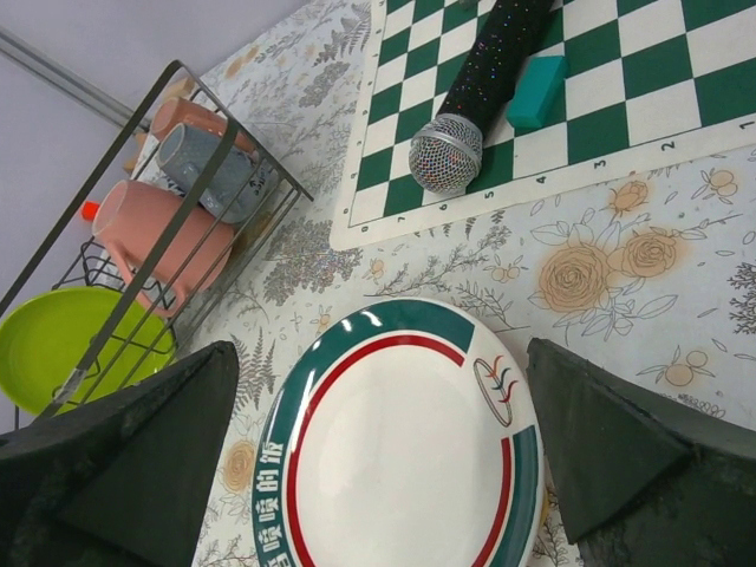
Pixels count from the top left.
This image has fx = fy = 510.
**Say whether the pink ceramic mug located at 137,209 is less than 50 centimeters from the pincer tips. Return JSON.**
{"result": true}

